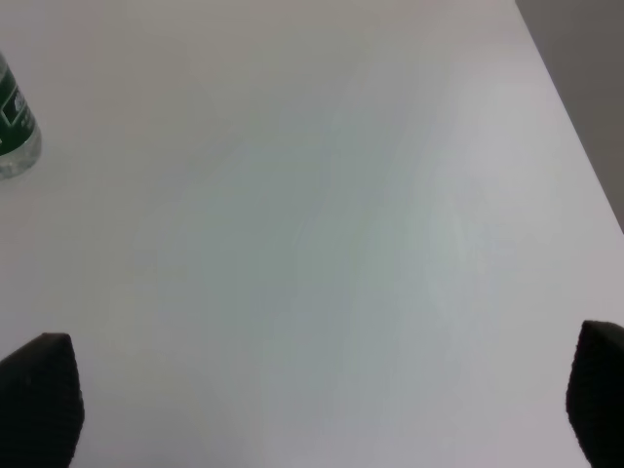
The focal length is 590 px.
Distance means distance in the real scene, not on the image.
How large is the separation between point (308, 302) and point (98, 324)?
0.125 metres

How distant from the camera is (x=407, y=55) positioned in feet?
1.671

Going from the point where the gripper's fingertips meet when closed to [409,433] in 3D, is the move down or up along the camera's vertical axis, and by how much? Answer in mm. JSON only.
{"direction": "down", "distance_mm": 73}

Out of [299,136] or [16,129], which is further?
[299,136]

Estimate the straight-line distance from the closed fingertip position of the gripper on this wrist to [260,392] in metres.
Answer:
0.216

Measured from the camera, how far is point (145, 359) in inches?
13.25

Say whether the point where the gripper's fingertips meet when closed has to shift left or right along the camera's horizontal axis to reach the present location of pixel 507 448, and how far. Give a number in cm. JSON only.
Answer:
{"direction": "right", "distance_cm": 9.9}

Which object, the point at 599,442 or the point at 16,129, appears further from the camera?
the point at 16,129

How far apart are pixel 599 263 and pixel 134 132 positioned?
1.116 feet

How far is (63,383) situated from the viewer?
11.6cm

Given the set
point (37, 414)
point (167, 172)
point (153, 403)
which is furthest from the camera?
point (167, 172)

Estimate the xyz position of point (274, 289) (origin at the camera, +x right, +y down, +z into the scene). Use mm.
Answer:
(-22, 32, 366)

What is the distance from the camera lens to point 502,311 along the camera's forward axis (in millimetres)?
359

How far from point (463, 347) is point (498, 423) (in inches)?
1.80

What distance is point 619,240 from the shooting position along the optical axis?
39.4 centimetres

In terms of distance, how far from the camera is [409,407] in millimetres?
323

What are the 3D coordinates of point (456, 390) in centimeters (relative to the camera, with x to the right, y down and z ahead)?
(8.2, 8.5, 32.9)

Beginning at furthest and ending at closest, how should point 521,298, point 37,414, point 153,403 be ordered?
1. point 521,298
2. point 153,403
3. point 37,414

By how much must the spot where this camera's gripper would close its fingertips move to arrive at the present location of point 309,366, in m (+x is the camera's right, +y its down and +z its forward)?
(-0.005, 0.043, 0.216)

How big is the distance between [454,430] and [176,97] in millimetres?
322

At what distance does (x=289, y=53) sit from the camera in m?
0.508

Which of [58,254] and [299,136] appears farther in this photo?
[299,136]

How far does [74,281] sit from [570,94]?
2.311ft

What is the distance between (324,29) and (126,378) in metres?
0.351

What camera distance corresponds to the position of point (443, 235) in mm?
393

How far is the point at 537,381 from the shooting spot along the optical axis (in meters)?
0.333

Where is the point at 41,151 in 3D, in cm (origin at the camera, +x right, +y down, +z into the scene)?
(-19.6, -6.3, 43.3)
